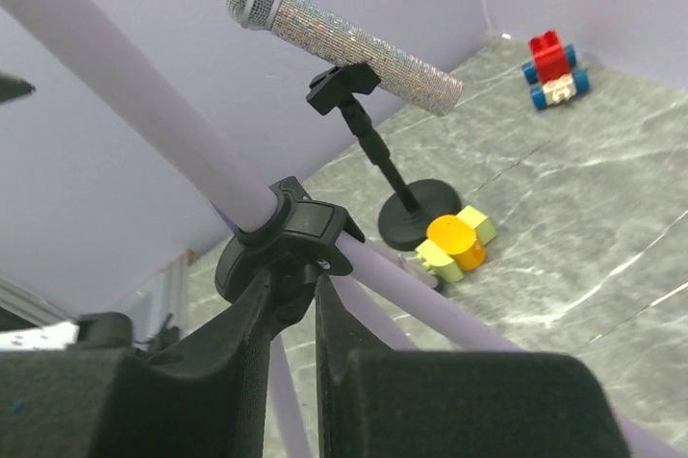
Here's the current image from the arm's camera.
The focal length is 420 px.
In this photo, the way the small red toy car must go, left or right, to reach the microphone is left.
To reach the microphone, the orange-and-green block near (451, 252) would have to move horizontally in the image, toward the left.
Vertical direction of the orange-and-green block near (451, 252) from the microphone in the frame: down
